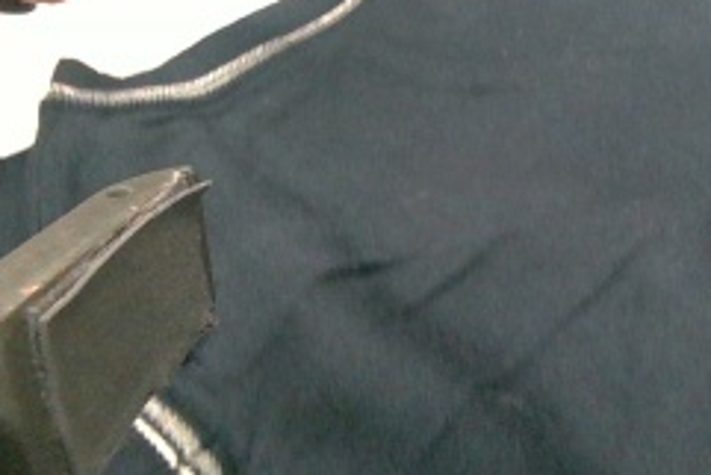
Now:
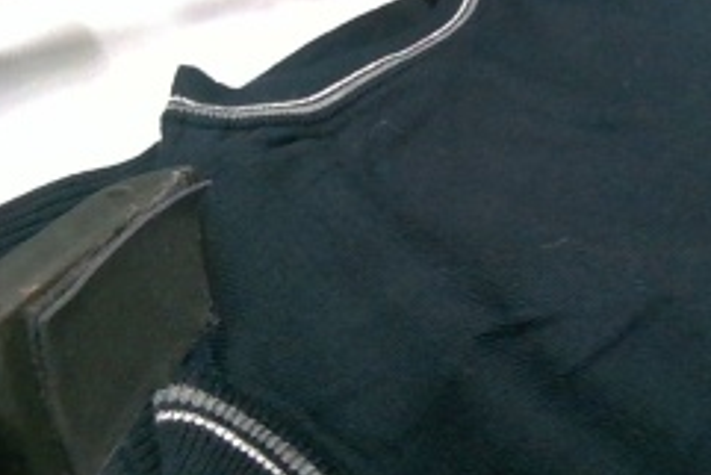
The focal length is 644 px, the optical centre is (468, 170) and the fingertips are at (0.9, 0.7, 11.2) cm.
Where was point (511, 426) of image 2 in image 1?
[342, 351]
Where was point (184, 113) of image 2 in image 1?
[62, 102]
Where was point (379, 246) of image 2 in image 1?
[241, 207]
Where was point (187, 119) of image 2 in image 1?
[64, 107]
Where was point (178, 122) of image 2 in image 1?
[55, 110]
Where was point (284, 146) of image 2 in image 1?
[163, 125]
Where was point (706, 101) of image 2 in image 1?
[579, 63]
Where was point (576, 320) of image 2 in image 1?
[423, 260]
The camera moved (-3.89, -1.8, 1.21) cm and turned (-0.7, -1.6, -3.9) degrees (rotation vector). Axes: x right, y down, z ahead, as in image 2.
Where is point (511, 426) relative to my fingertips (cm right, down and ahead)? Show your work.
Match in image 1: (342, 351)
Lens distortion: small
Corrected for the turn = (342, 351) rotated by (0.7, 1.6, 3.9) degrees = (349, 333)
Shift in x = 349 - 511 = -162 px
Pixels from centre = 349 - 468 = -119 px
Depth = (focal length * move right - pixels from centre * move ahead) / shift = (644 * (-3.89) - (-119) * 1.21) / (-162) = (-2505.16 - (-143.99)) / (-162) = -2361.17 / (-162) = 14.6 cm
Right of the camera = (x - centre x) * depth / focal length = (511 - 468) * 14.6 / 644 = 1.0 cm
Down from the camera = (y - centre y) * depth / focal length = (426 - 170) * 14.6 / 644 = 5.8 cm
From the fingertips = (right, down, depth) - fingertips = (1.0, 5.8, 14.6) - (0.9, 0.7, 11.2) = (0.1, 5.1, 3.4) cm
If I closed now, would that point be between the fingertips? no
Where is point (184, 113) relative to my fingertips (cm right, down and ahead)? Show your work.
Match in image 1: (62, 102)
Lens distortion: small
Corrected for the turn = (62, 102) rotated by (0.7, 1.6, 3.9) degrees = (92, 69)
Shift in x = 92 - 184 = -92 px
Pixels from centre = 92 - 468 = -376 px
Depth = (focal length * move right - pixels from centre * move ahead) / shift = (644 * (-3.89) - (-376) * 1.21) / (-92) = (-2505.16 - (-454.96)) / (-92) = -2050.2 / (-92) = 22.3 cm
Right of the camera = (x - centre x) * depth / focal length = (184 - 468) * 22.3 / 644 = -9.8 cm
Down from the camera = (y - centre y) * depth / focal length = (113 - 170) * 22.3 / 644 = -2.0 cm
From the fingertips = (right, down, depth) - fingertips = (-9.8, -2.0, 22.3) - (0.9, 0.7, 11.2) = (-10.7, -2.7, 11.1) cm
If I closed now, would that point be between the fingertips? no
